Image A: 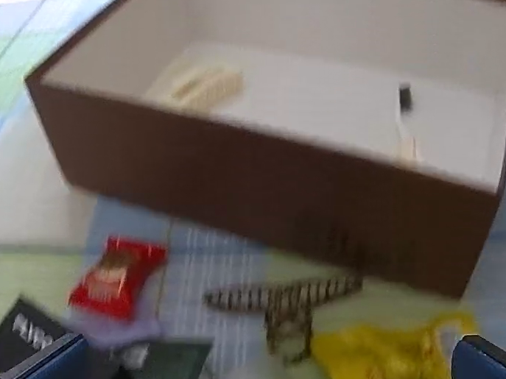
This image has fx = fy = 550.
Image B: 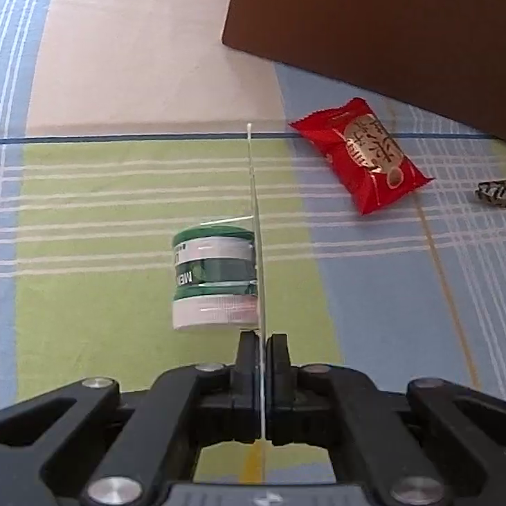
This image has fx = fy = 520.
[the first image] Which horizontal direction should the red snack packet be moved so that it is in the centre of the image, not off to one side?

right

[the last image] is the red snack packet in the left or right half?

right

